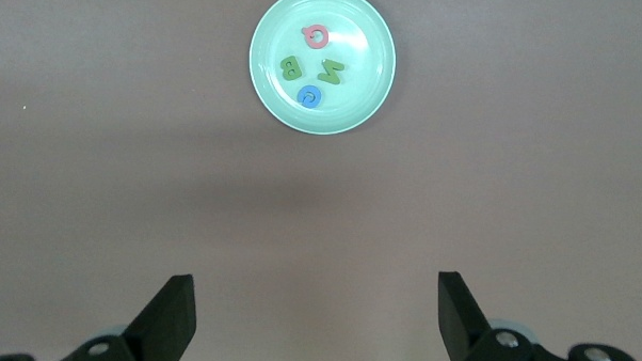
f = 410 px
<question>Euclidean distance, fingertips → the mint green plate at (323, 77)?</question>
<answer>437 millimeters.</answer>
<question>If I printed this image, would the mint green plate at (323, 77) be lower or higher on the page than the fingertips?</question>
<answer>Higher.</answer>
